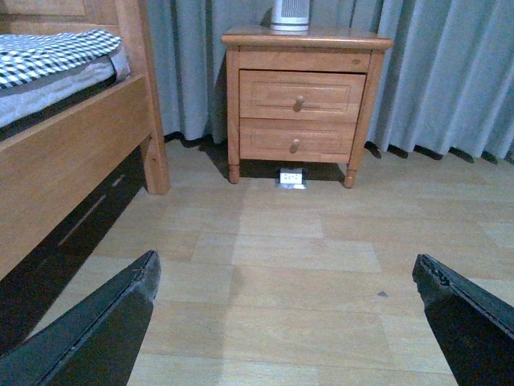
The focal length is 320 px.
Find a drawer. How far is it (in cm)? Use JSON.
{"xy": [270, 94], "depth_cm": 97.1}
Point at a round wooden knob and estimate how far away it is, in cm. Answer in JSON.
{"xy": [293, 149], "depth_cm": 105.1}
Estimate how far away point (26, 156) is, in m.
0.483
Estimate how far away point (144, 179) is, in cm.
120.1
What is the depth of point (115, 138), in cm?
72.2
